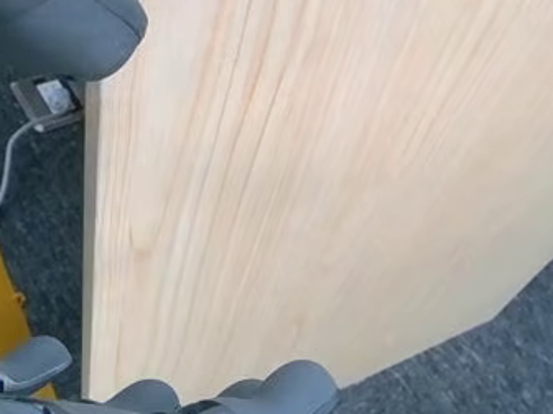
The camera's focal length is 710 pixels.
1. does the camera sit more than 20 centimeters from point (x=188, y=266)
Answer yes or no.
yes
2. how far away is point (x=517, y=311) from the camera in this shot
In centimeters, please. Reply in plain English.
Point (x=517, y=311) lies at roughly 107.1 centimeters from the camera.
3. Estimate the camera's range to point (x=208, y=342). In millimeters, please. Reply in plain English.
Looking through the camera, point (x=208, y=342) is about 533 millimeters away.
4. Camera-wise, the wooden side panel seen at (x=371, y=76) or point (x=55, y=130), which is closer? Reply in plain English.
Weighing the wooden side panel seen at (x=371, y=76) against point (x=55, y=130) for camera distance, the nearer is the wooden side panel seen at (x=371, y=76).
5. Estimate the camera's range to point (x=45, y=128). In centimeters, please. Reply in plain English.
Point (x=45, y=128) is at a depth of 100.7 centimeters.
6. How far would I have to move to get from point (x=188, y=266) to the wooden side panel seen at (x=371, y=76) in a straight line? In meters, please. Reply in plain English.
The segment joining point (x=188, y=266) and the wooden side panel seen at (x=371, y=76) has a length of 0.150 meters.
